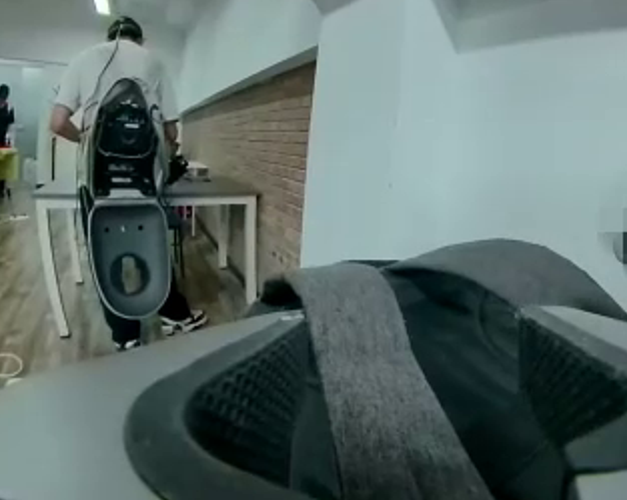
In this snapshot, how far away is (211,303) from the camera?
2467 mm

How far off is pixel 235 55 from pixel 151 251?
4.910ft

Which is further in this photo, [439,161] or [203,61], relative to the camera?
[203,61]

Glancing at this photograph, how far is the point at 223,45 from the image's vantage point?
2.337 meters

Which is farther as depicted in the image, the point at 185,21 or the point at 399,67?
the point at 185,21

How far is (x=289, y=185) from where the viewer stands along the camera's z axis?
1.638m

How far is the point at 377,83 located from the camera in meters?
0.641

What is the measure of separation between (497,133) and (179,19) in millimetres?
6360

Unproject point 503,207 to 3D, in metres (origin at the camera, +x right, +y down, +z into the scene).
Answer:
(0.427, -0.082, 0.598)

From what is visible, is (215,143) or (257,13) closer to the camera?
(257,13)

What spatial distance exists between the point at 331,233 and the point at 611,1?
91.5 cm

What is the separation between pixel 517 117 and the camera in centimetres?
51.5

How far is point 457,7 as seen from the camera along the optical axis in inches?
22.34

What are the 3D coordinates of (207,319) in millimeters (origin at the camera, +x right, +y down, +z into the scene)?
(-736, 486, 2244)

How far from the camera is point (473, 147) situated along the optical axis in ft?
2.081

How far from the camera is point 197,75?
3.541 meters

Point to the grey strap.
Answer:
(385, 459)

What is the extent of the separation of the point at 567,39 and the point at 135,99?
1.492 m
